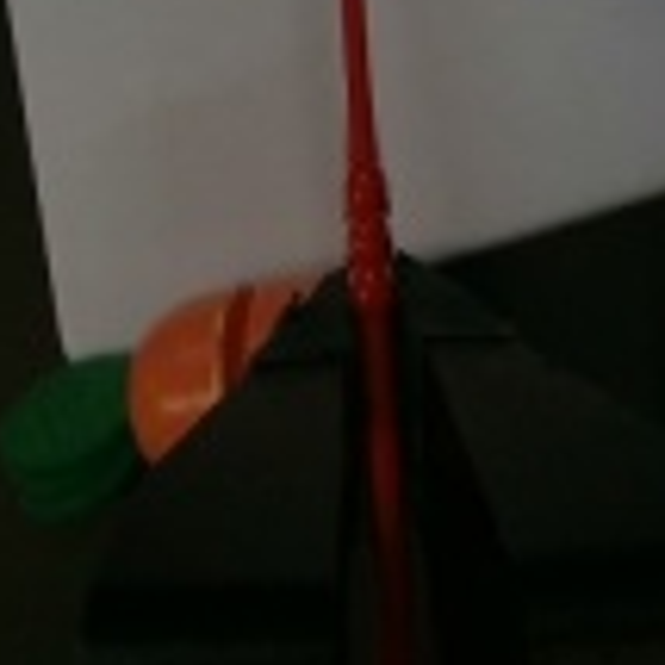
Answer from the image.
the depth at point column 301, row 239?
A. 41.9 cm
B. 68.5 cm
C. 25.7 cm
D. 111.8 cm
C.
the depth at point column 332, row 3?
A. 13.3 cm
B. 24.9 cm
B.
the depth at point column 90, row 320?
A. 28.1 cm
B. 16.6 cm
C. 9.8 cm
A.
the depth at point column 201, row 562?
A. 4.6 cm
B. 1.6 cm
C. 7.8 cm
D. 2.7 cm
C.
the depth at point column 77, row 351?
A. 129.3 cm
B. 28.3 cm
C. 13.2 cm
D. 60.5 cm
B.
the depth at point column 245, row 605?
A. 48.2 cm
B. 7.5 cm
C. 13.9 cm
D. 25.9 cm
B.
